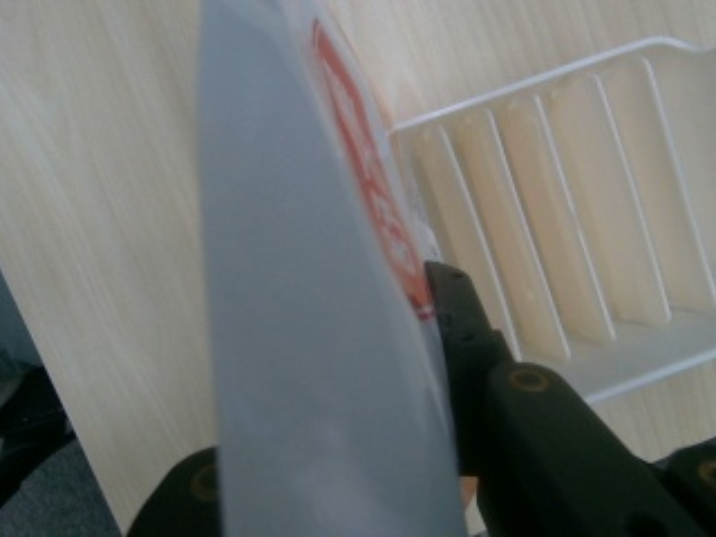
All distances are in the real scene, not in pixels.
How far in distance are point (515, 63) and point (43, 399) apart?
0.464 meters

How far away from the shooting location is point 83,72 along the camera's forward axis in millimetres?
280

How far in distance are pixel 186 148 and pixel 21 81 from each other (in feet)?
0.323

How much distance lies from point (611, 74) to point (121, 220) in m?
0.275

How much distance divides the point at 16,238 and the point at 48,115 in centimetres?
7.2

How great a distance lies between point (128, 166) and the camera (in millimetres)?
283

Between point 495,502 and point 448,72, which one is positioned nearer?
point 495,502

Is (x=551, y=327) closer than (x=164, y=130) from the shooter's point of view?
Yes

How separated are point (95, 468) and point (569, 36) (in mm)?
377

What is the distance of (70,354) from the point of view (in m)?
0.288

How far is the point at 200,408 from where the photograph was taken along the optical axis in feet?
0.954

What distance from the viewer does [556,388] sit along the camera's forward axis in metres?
0.070

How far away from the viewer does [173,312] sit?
28.8cm

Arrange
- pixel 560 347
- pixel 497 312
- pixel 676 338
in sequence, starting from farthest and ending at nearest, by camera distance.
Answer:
pixel 497 312 > pixel 560 347 > pixel 676 338

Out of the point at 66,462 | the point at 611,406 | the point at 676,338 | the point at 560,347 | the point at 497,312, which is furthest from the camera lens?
the point at 66,462

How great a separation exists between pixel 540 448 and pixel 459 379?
22 millimetres

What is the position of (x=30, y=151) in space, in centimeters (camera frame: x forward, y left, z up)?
(28.2, 18.6, 6.7)

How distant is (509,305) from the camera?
0.279m

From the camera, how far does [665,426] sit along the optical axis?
300 mm

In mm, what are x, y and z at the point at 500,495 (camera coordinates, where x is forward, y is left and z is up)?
(66, -20, -31)

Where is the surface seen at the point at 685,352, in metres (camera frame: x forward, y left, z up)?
(0.215, -0.150, -0.038)

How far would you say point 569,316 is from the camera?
0.867ft

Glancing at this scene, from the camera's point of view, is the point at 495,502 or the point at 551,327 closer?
the point at 495,502
